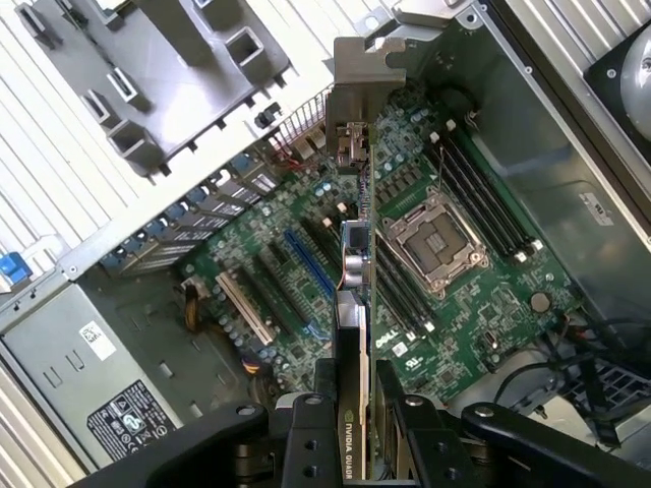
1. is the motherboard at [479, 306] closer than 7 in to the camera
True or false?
false
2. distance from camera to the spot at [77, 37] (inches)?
16.7
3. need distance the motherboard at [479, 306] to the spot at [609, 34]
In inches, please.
12.5
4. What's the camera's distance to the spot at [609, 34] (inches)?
16.5
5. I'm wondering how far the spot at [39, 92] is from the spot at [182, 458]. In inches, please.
19.7
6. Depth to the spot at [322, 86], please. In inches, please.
10.3
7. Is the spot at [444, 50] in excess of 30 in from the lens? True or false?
false
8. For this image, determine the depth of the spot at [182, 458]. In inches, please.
3.4
